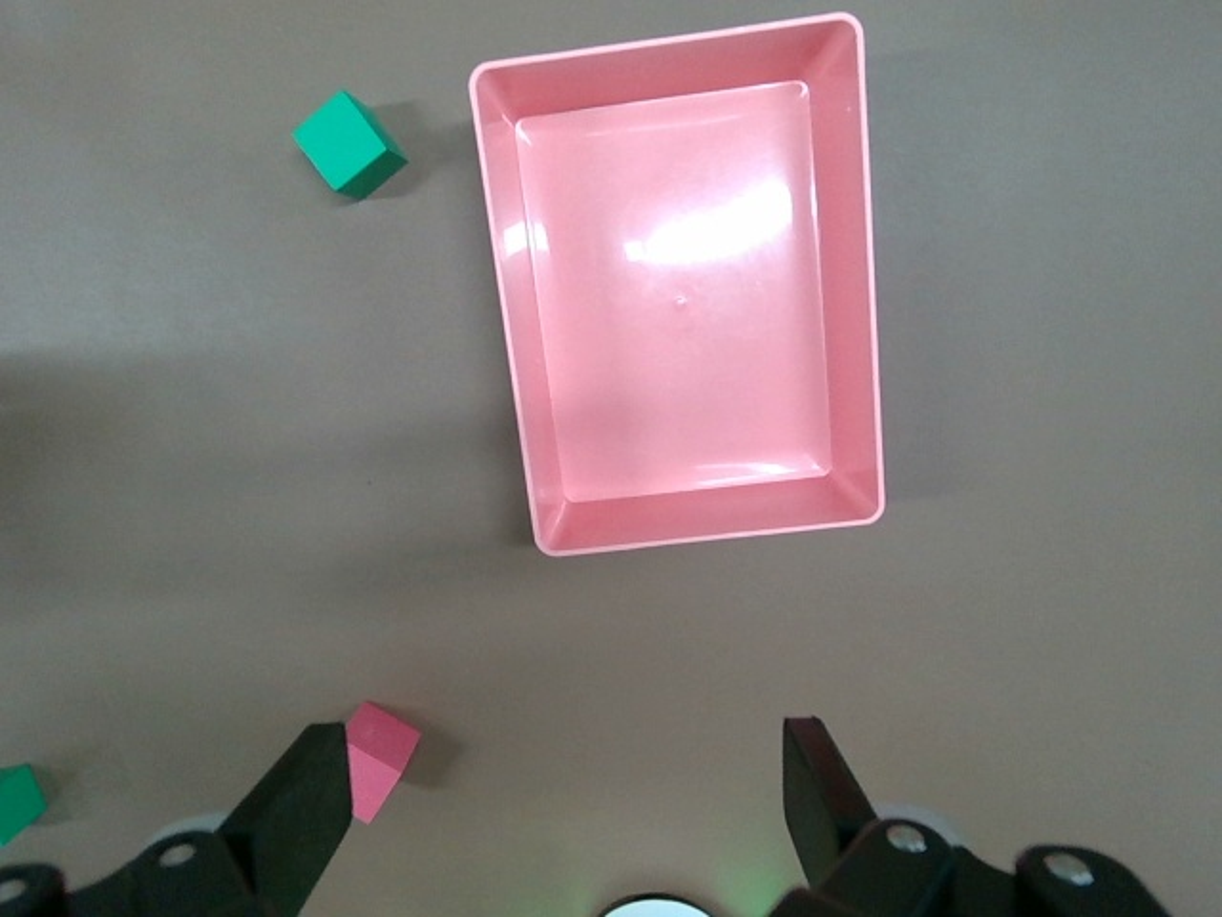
How wide should I open the fingers to get around the pink tray? No need to be exact.
Looks like 243 mm.

